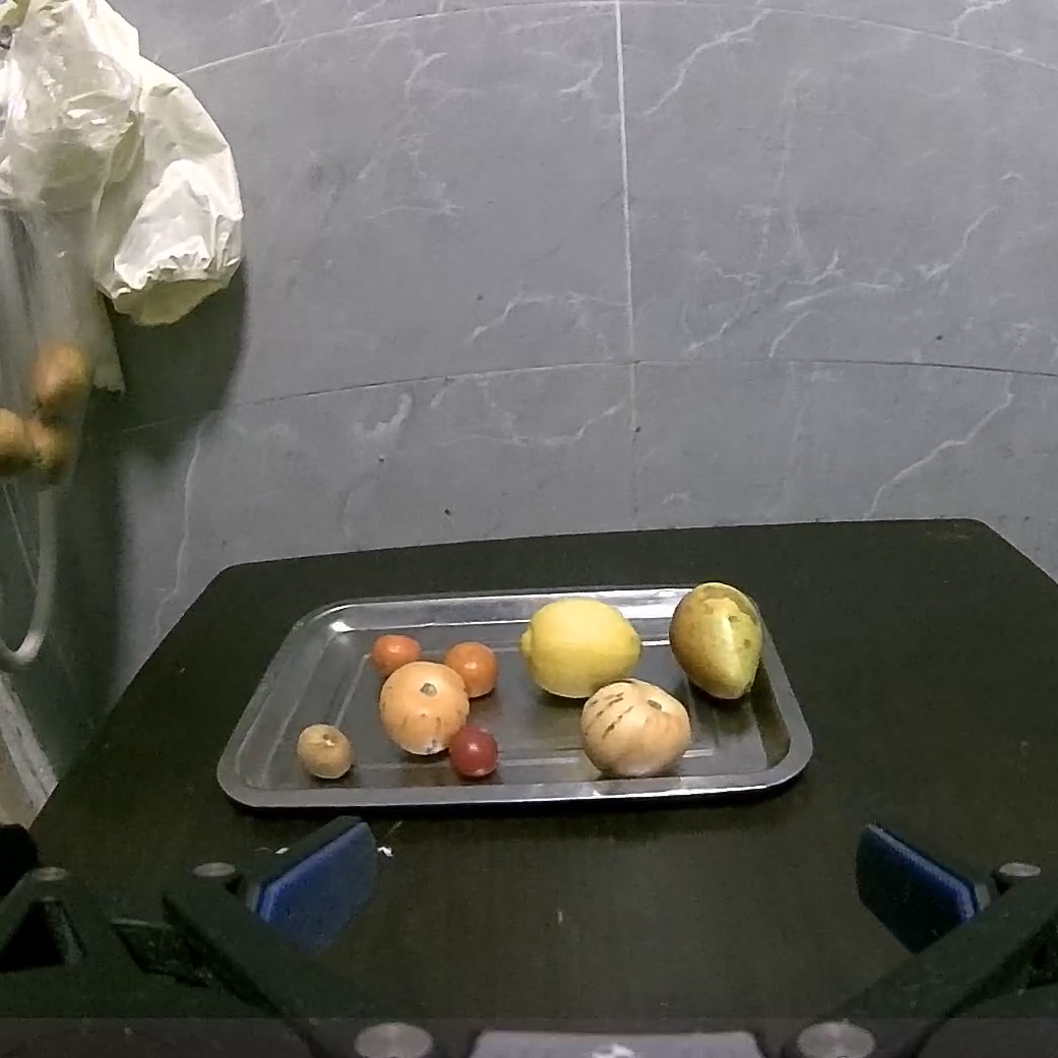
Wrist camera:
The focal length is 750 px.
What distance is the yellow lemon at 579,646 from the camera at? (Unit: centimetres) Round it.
37 cm
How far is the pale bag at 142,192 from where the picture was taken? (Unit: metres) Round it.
0.39 m
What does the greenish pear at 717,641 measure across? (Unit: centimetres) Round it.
5 cm
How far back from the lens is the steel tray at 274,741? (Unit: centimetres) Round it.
37 cm
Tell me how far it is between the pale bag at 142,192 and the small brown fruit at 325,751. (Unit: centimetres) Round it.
43 cm
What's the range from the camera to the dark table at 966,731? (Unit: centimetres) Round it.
36 cm
